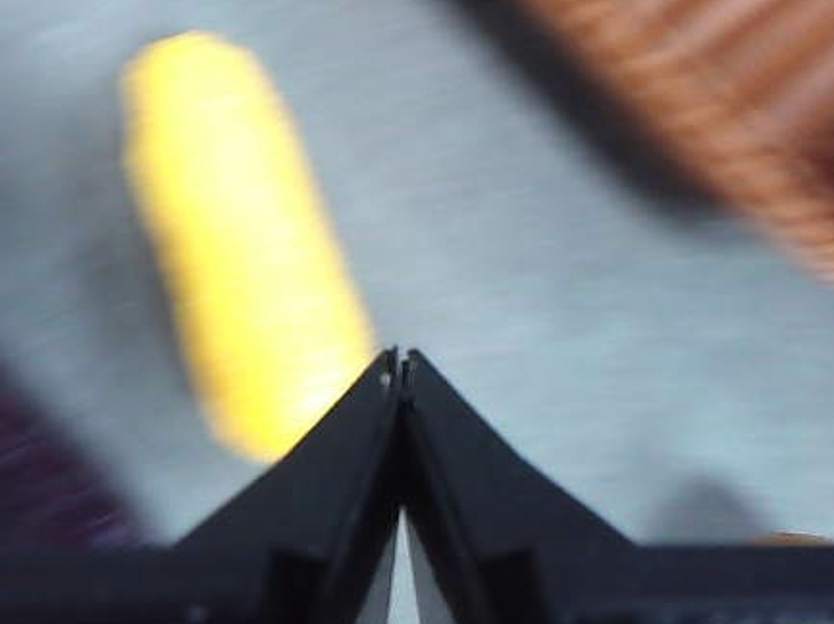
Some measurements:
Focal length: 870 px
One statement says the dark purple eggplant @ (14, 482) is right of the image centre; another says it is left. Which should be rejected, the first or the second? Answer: the first
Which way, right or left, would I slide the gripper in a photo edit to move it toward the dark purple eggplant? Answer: left
